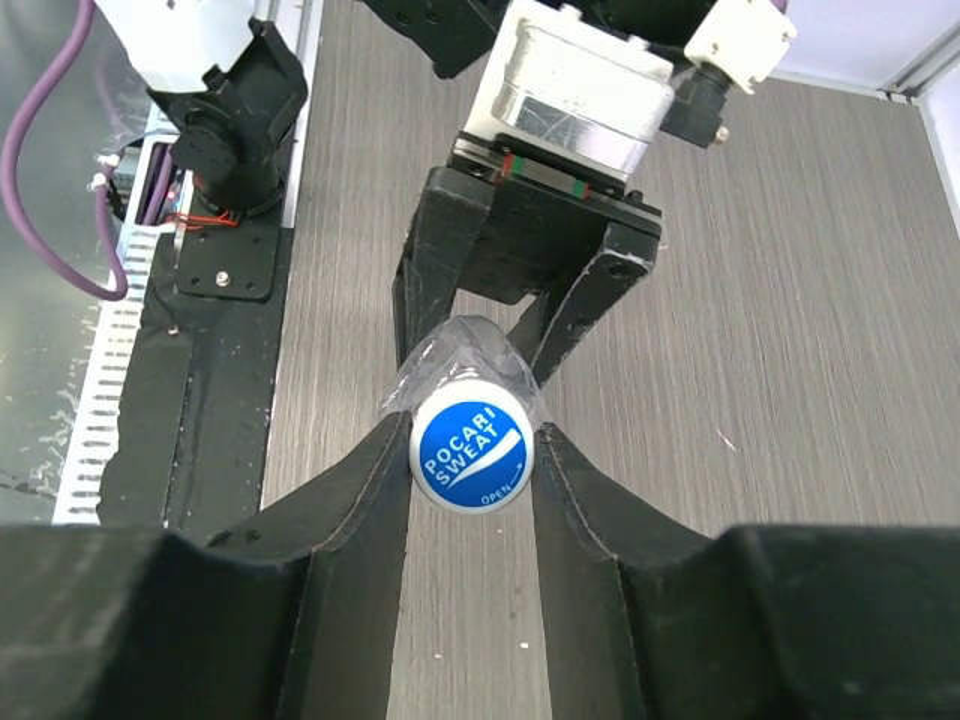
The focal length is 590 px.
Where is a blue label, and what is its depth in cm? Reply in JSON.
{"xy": [471, 446], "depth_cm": 13.0}
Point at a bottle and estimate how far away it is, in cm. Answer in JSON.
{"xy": [468, 389], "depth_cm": 13.1}
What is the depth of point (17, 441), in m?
0.389
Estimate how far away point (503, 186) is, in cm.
19.8
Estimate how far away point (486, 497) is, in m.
0.131
